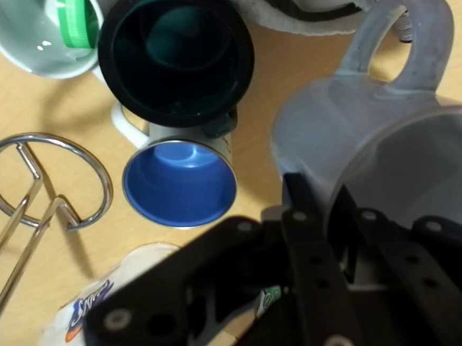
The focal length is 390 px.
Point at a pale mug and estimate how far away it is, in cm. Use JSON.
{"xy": [24, 37], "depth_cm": 27.0}
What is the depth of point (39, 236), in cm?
37.2
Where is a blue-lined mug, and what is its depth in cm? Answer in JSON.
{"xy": [181, 186], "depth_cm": 39.1}
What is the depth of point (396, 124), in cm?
13.3
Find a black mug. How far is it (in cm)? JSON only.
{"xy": [175, 53], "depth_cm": 32.4}
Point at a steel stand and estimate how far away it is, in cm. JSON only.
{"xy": [15, 215], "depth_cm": 35.6}
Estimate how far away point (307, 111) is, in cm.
18.1
